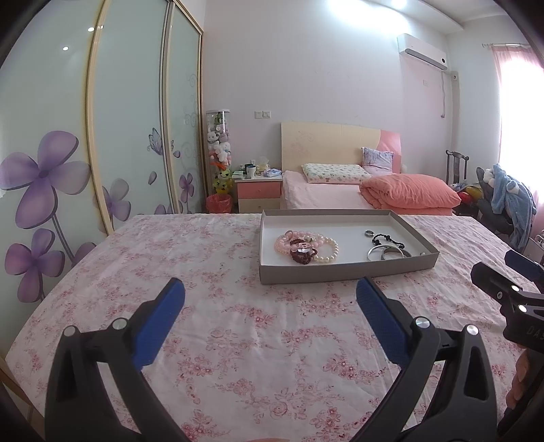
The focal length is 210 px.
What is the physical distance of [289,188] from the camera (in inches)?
69.92

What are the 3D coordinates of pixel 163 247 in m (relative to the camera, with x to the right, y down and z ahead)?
(-0.225, 0.053, 0.393)

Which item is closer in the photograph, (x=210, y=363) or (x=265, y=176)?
(x=210, y=363)

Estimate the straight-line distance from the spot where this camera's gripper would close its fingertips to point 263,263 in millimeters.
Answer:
219

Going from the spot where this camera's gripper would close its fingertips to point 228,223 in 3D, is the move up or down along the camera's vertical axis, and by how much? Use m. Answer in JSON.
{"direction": "up", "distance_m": 0.032}

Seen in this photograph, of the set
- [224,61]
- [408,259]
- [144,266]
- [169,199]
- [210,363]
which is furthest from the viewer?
[224,61]

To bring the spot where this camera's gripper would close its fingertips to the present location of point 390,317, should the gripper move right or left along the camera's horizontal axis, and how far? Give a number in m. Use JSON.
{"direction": "right", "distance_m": 0.051}

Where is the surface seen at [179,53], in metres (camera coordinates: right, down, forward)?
(-0.821, -1.497, 1.270)

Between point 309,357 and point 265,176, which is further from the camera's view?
point 265,176

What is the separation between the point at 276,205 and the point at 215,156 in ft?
2.732

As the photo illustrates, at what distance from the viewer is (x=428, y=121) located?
6.684ft

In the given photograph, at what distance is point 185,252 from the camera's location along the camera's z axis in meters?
0.378

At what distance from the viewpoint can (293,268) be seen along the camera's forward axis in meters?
0.287

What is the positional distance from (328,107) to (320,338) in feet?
7.904

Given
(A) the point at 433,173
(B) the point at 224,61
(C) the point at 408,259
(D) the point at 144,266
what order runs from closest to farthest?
(C) the point at 408,259, (D) the point at 144,266, (B) the point at 224,61, (A) the point at 433,173

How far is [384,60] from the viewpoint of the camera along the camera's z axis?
1739mm

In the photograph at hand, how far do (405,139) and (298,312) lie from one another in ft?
9.299

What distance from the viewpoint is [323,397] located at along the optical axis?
0.467 ft

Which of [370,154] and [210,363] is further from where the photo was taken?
[370,154]

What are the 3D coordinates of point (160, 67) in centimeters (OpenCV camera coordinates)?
(-83.1, -116.5, 108.6)

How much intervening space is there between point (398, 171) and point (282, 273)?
2.568 m

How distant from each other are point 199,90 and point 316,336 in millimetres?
2464

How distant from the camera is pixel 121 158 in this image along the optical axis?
35.07 inches

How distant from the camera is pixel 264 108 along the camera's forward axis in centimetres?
206.9

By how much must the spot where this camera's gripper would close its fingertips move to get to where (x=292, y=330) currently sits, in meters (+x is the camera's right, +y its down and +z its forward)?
(0.025, 0.095, 0.095)

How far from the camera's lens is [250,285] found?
302 mm

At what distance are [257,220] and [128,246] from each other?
31.8 cm
